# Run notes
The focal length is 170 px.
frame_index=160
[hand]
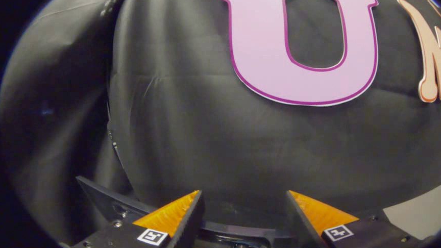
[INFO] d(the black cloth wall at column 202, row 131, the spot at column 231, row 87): 9.1 cm.
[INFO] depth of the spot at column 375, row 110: 16.8 cm.
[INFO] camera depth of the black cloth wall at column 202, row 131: 26.9 cm.
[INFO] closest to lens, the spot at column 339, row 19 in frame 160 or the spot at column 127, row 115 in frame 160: The spot at column 339, row 19 in frame 160.
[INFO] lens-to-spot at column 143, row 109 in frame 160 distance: 26.9 cm.
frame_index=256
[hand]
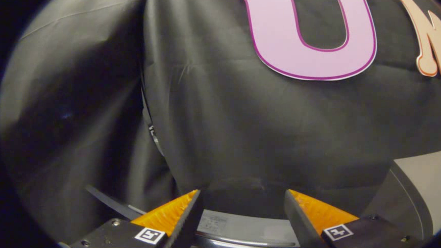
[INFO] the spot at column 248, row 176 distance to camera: 32.5 cm.
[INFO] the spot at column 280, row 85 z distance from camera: 26.4 cm.
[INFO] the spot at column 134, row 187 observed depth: 35.5 cm.
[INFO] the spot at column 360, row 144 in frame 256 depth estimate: 21.8 cm.
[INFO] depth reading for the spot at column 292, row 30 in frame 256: 22.4 cm.
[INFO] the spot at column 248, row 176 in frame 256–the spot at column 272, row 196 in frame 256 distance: 7.8 cm.
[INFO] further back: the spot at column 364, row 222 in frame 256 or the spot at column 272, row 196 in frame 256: The spot at column 272, row 196 in frame 256.
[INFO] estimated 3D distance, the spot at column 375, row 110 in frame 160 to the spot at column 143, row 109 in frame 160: 37.5 cm.
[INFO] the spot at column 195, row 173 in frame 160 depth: 28.3 cm.
